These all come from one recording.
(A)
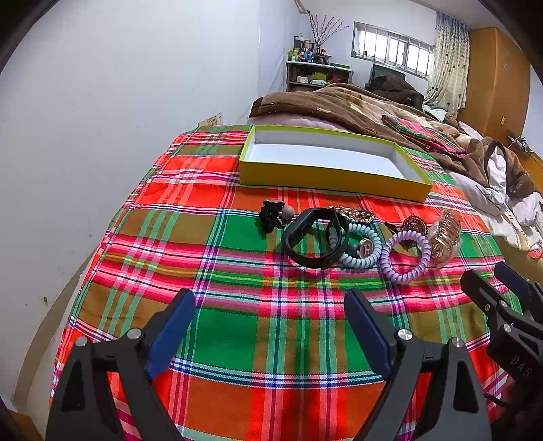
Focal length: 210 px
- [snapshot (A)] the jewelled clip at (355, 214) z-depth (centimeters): 21.7
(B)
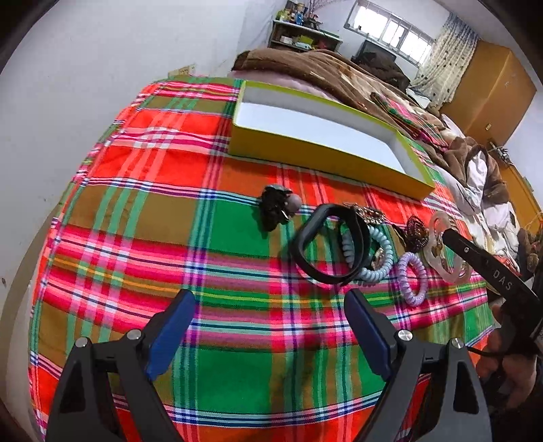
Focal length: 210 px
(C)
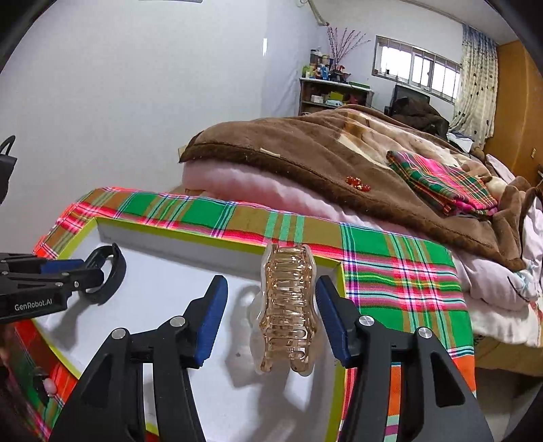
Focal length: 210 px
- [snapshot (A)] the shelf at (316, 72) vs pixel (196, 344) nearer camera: pixel (196, 344)
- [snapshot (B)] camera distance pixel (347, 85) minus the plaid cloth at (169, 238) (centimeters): 40.8
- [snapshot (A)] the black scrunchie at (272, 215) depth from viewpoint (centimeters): 20.5
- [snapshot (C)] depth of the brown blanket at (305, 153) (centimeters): 39.6
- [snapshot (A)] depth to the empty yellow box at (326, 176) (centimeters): 24.1
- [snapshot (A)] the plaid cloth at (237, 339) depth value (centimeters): 13.2
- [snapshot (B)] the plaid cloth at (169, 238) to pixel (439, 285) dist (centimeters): 27.4
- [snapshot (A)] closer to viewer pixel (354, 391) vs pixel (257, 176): pixel (354, 391)
